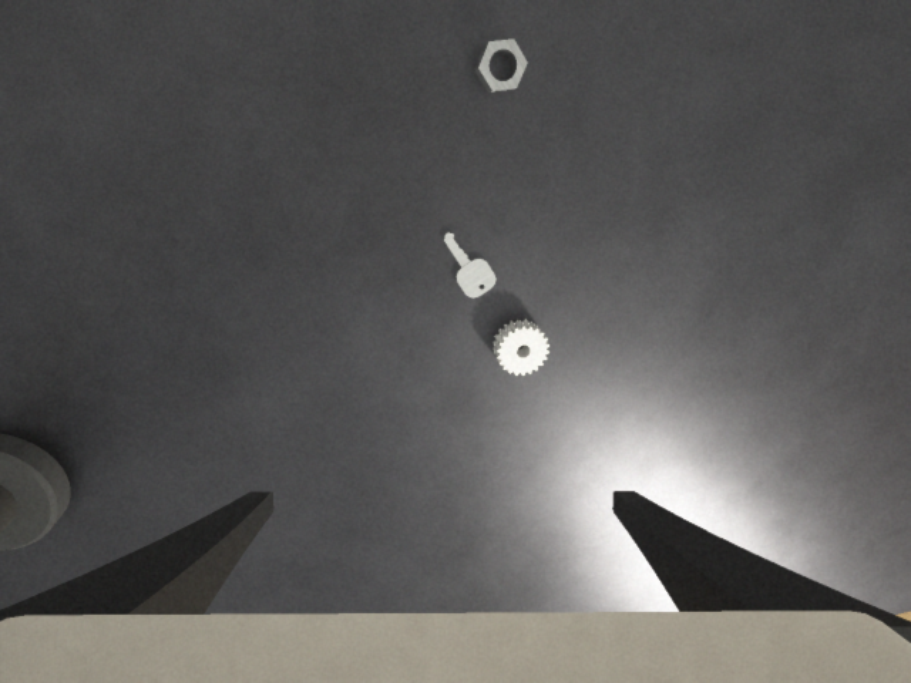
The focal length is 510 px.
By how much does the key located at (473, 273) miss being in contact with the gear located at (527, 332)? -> 31 millimeters
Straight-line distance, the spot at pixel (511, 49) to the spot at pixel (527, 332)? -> 179 millimeters
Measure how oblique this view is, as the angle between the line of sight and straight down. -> 25°
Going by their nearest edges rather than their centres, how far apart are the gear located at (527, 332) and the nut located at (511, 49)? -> 154 millimeters
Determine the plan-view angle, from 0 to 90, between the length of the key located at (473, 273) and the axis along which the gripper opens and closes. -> 57°
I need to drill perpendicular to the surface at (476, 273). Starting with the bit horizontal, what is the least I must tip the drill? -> 90°
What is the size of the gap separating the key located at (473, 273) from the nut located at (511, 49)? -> 89 millimeters
